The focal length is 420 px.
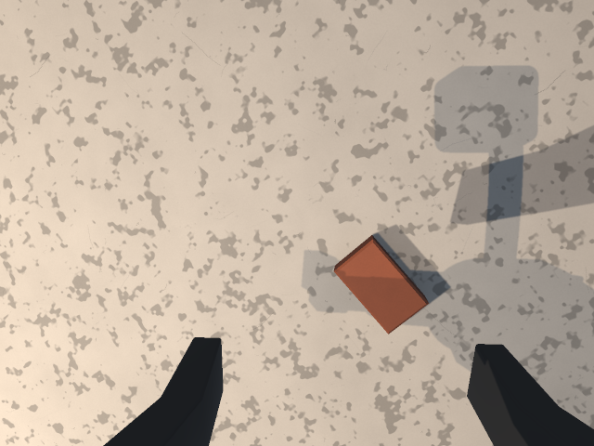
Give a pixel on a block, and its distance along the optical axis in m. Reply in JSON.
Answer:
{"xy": [380, 284], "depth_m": 0.228}

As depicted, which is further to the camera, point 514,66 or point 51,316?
point 51,316

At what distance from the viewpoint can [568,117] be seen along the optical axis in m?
0.221

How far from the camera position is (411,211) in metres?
0.238

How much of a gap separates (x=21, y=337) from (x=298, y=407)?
193mm

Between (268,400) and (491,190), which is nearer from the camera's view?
(491,190)

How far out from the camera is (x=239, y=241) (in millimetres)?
254

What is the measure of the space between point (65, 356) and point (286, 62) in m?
0.238

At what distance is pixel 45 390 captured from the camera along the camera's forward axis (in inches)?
11.28

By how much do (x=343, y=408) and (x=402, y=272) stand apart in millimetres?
97

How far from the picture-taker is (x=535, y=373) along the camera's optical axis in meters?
0.240

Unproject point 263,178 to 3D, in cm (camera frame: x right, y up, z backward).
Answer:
(-2.0, 2.6, -24.7)

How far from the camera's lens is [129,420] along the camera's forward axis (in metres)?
0.280

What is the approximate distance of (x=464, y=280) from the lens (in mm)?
239

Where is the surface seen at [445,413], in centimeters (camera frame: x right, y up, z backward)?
(8.9, -11.3, -25.0)

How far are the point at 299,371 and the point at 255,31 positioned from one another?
0.666 ft

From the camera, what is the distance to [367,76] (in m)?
0.232

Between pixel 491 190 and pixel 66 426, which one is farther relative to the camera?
pixel 66 426
